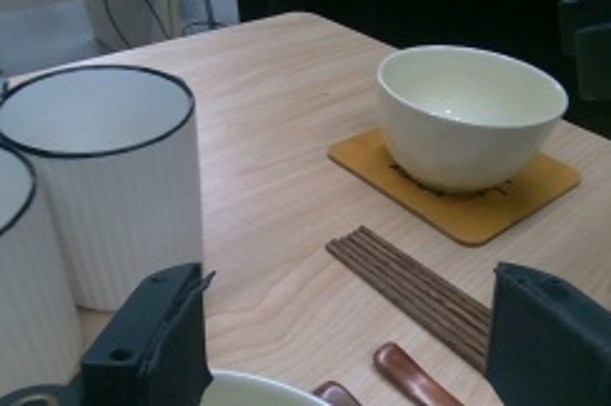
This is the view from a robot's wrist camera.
**Question:** To be horizontally centred in the wrist-camera photo, does the wooden coaster at (469, 216) need to move right or left?
**Answer:** left

**Question:** Does the bowl at (472, 106) have a width above 0.05m? Answer yes or no.
**Answer:** yes

**Question:** If the bowl at (472, 106) were slid to the wooden coaster at (469, 216), which way would it move in the image, down or up?
**Answer:** down

**Question:** In which direction, left or right, would the bowl at (472, 106) need to slide to be horizontally centred in this wrist-camera image?
**Answer:** left

